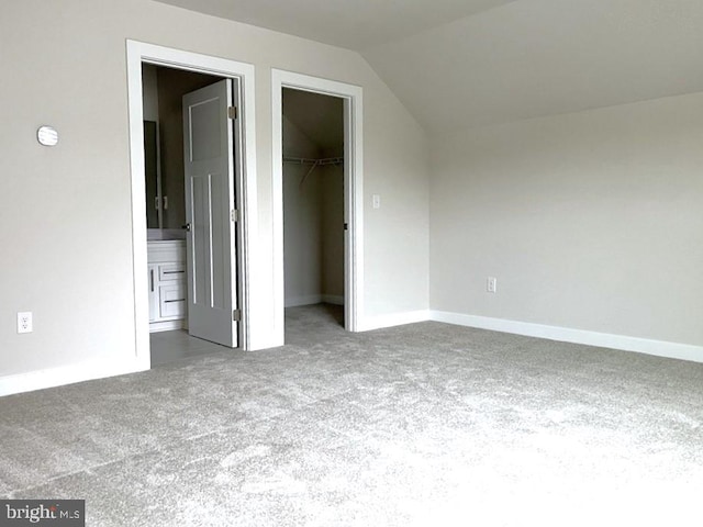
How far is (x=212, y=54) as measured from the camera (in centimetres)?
395

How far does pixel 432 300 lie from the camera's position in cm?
561

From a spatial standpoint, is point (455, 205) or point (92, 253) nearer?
point (92, 253)

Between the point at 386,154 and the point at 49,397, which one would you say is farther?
the point at 386,154

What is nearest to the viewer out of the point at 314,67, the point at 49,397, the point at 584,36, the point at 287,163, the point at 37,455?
the point at 37,455

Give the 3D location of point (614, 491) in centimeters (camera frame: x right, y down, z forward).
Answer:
(91, 79, 197)

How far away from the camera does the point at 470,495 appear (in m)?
1.95

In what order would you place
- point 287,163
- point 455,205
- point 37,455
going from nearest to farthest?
point 37,455 → point 455,205 → point 287,163

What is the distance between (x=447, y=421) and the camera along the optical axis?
106 inches

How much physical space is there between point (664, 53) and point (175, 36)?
3.16 m

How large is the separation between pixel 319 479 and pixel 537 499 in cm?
76

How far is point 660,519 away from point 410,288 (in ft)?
12.3

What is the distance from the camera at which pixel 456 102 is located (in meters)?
4.95

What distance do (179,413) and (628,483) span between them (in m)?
2.01

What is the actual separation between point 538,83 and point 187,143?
2838 mm

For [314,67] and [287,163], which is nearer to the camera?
[314,67]

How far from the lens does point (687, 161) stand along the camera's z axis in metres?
3.86

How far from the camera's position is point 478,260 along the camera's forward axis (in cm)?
521

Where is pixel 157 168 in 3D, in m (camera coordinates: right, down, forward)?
(-1.93, -0.95, 5.69)

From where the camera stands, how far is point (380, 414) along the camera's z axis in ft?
9.13

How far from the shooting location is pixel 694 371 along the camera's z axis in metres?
3.57

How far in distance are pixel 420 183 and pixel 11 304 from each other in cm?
359

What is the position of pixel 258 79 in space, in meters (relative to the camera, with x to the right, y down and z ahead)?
(-0.68, -1.36, 4.21)
